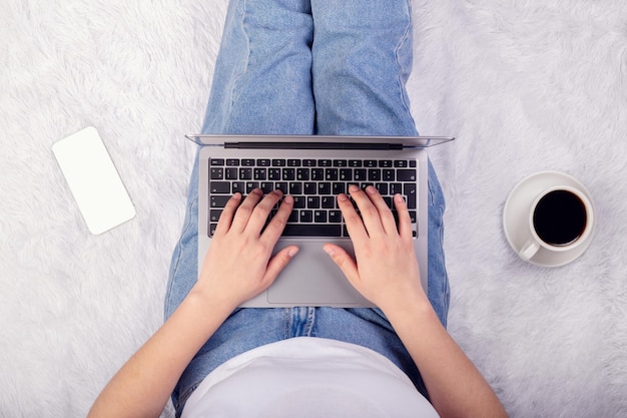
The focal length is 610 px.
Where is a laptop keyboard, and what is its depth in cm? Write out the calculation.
Position in the image: (310, 186)
Opposite edges: (210, 186), (415, 186)
Size in pixels = 415 - 210 = 205 px
Physical size ~ 26.1 cm
Distance from the camera = focal length * physical size / size in pixels = 610 * 26.1 / 205 = 77.7 cm
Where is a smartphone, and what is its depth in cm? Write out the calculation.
Position in the image: (93, 180)
Opposite edges: (72, 134), (115, 226)
Size in pixels = sqrt((115 - 72)**2 + (226 - 134)**2) = 102 px
Physical size ~ 15.8 cm
Distance from the camera = focal length * physical size / size in pixels = 610 * 15.8 / 102 = 94.5 cm
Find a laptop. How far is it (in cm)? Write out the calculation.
Position in the image: (312, 200)
Opposite edges: (198, 202), (427, 198)
Size in pixels = sqrt((427 - 198)**2 + (202 - 198)**2) = 229 px
Physical size ~ 29.2 cm
Distance from the camera = focal length * physical size / size in pixels = 610 * 29.2 / 229 = 77.8 cm
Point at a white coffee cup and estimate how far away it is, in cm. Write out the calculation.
Position in the image: (558, 223)
Opposite edges: (524, 259), (585, 192)
Size in pixels = sqrt((585 - 524)**2 + (259 - 192)**2) = 91 px
Physical size ~ 12.5 cm
Distance from the camera = focal length * physical size / size in pixels = 610 * 12.5 / 91 = 83.8 cm
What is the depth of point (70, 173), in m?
0.955
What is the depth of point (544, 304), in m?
0.931
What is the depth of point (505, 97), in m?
0.948
